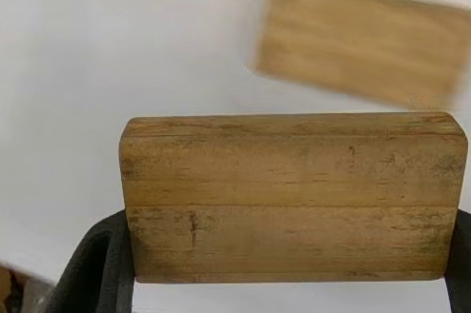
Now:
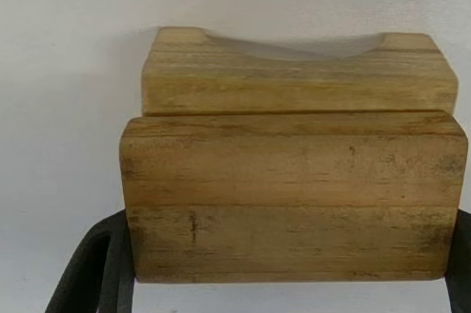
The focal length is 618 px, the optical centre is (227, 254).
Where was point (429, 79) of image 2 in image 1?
[457, 30]
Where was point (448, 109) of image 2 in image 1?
[468, 55]
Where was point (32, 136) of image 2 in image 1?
[156, 36]
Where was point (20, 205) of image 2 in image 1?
[131, 92]
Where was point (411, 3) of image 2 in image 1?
out of view
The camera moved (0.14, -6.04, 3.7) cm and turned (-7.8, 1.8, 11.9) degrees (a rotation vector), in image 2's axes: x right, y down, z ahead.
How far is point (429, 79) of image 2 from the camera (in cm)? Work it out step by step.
Match in image 1: (457, 30)
Lens distortion: small
Without the rotation = (457, 30) rotated by (7.8, -1.8, -11.9) degrees = (387, -112)
Parallax in y = -112 − 79 = -191 px
Pixels from centre = -112 − 254 = -366 px
Depth = (focal length × move down − pixels from centre × move ahead) / parallax = (618 × (-6.04) − (-366) × 3.7) / (-191) = (-3732.72 − (-1354.2)) / (-191) = -2378.52 / (-191) = 12.5 cm
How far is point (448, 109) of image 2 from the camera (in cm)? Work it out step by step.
Match in image 1: (468, 55)
Lens distortion: small
Without the rotation = (468, 55) rotated by (7.8, -1.8, -11.9) degrees = (403, -86)
Parallax in y = -86 − 109 = -195 px
Pixels from centre = -86 − 254 = -340 px
Depth = (focal length × move down − pixels from centre × move ahead) / parallax = (618 × (-6.04) − (-340) × 3.7) / (-195) = (-3732.72 − (-1258)) / (-195) = -2474.72 / (-195) = 12.7 cm
